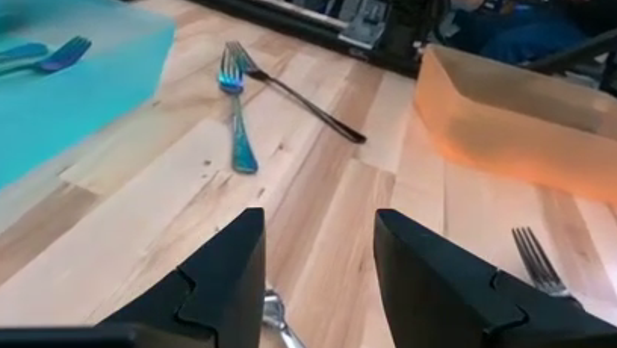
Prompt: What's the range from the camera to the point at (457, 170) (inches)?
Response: 18.4 in.

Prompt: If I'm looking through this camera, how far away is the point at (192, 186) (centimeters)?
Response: 32.8 cm.

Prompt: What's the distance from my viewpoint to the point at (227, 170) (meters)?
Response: 0.356 m.

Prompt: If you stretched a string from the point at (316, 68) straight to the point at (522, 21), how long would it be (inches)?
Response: 67.1 in.

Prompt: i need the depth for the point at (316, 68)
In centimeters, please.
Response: 59.9 cm.

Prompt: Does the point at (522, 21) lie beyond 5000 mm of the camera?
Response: No.

